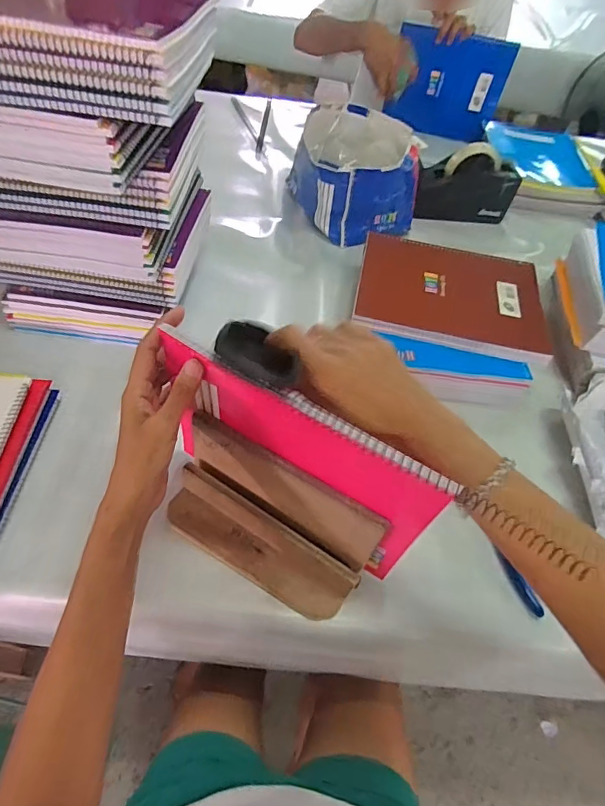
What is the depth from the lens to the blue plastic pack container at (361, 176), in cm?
84.9
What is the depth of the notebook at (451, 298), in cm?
65.6
